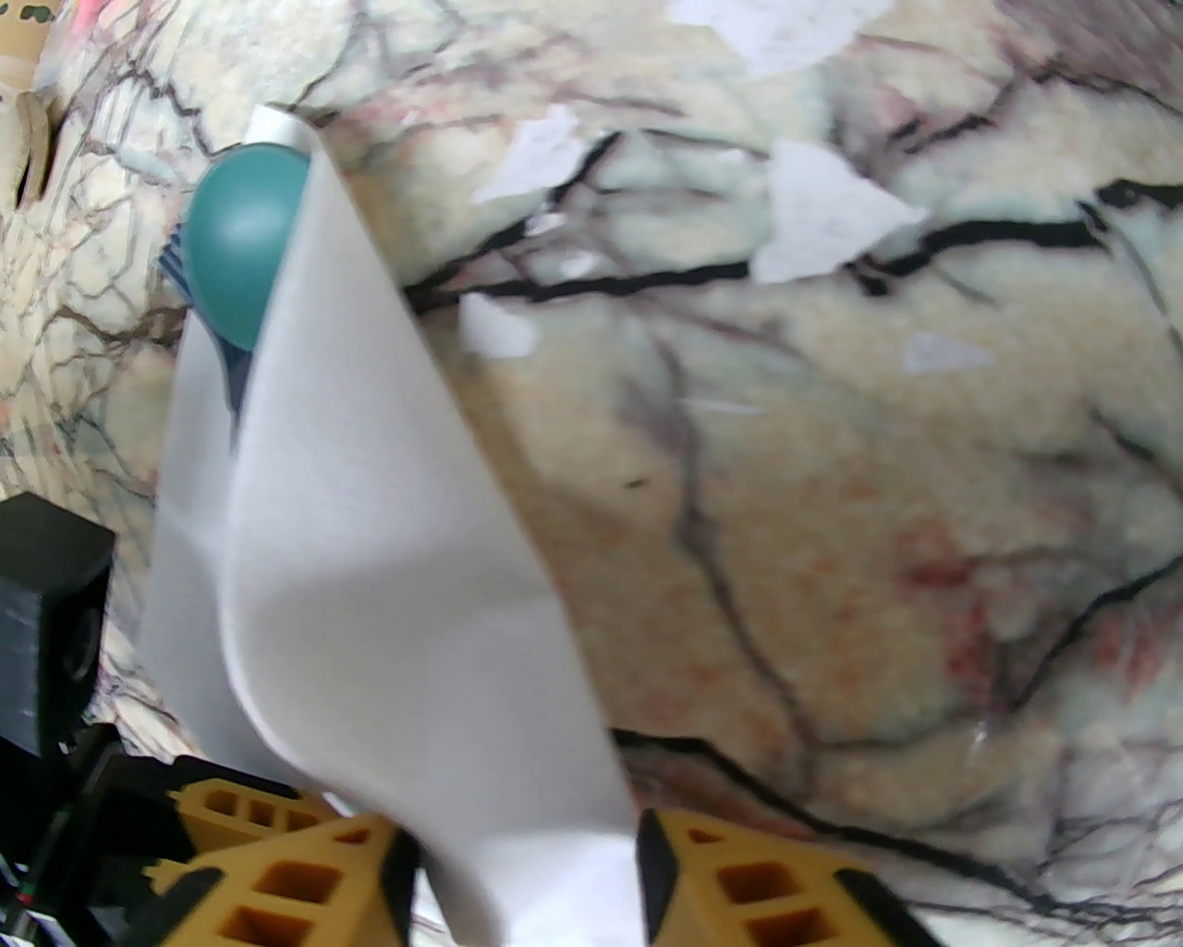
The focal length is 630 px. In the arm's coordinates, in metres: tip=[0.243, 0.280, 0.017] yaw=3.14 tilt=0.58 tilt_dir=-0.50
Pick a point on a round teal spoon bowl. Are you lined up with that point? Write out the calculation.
Round teal spoon bowl: pixel (242, 254)
Spot straight below the gripper: (555, 778)
Gap right in the image ≈ -0.064 m
Gap up in the image ≈ 0.087 m
Image right, in the arm's axes = (cos(yaw), sin(yaw)) = (cos(3.14), sin(3.14)) = (-1.000, 0.002)
Image up, in the arm's axes = (-sin(yaw), cos(yaw)) = (-0.002, -1.000)
Move = gap right × image right + gap up × image up = -0.064 × (-1.000, 0.002) + 0.087 × (-0.002, -1.000) = (0.064, -0.087) m
Goal = tip + move = (0.243, 0.280) + (0.064, -0.087) = (0.307, 0.193) m
Length of the move = √(0.064² + (-0.087)²) = 0.108 m
Lined up (within 0.02 m)? 0.108 ≥ 0.02, so no
